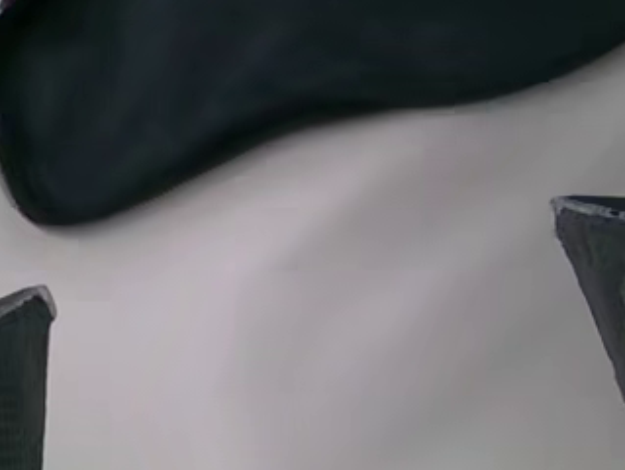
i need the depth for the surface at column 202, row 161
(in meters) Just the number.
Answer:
0.226
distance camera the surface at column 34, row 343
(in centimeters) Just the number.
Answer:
9.4
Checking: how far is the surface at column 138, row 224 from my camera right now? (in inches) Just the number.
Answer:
8.8
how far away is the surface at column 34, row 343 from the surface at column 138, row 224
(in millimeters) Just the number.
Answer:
132
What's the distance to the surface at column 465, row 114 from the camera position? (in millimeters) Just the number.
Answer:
229
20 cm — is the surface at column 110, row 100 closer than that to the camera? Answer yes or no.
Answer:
No
